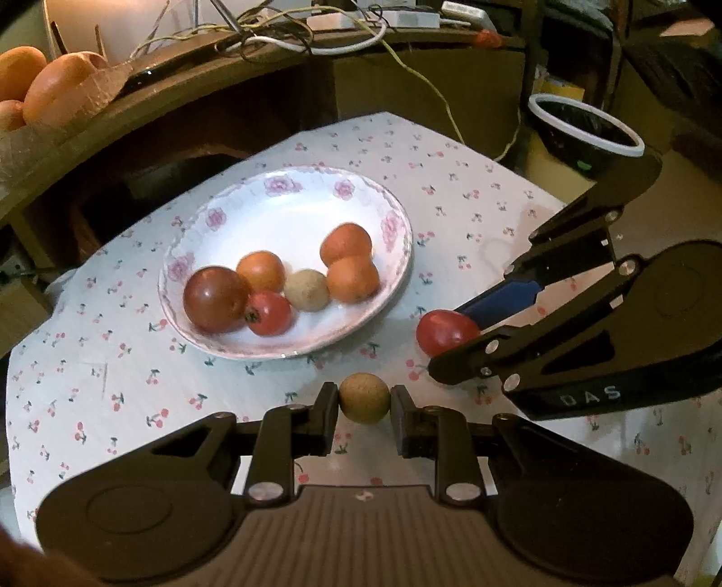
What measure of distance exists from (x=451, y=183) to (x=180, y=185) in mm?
338

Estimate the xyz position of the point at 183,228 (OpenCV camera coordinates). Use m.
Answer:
(-0.146, -0.068, 0.239)

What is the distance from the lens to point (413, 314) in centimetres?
22.2

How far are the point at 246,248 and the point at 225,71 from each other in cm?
19.9

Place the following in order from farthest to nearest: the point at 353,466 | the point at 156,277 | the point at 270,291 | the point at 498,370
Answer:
the point at 156,277, the point at 270,291, the point at 353,466, the point at 498,370

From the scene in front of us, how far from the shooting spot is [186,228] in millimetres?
241

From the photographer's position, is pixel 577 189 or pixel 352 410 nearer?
pixel 352 410

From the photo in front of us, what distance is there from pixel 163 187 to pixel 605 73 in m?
1.32

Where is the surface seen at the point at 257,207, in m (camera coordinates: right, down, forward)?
(-0.093, -0.092, 0.275)

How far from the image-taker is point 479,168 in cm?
32.0

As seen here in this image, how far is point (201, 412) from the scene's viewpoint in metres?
0.19

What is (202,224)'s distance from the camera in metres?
0.25

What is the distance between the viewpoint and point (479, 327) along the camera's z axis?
18.2cm

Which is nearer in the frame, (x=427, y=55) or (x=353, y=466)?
(x=353, y=466)

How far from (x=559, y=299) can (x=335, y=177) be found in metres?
0.20

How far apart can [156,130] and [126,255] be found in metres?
0.19

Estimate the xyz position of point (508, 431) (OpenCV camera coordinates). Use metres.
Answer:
(0.042, 0.034, 0.086)

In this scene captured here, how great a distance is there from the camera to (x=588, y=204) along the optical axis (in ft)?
0.43

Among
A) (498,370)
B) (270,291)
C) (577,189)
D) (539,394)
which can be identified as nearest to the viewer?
(539,394)

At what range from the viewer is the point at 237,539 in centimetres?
4.5

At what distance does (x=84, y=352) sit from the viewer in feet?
0.69

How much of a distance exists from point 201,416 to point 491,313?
0.18 meters

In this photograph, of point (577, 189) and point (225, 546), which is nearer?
point (225, 546)
